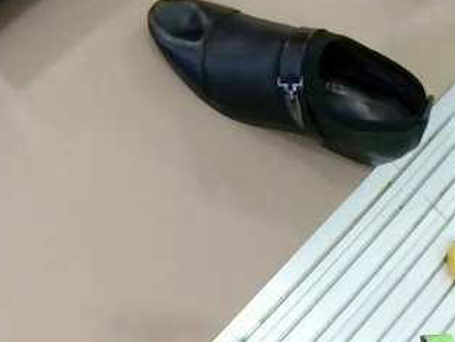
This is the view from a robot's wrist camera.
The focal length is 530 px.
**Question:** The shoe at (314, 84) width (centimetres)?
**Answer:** about 9.3 cm

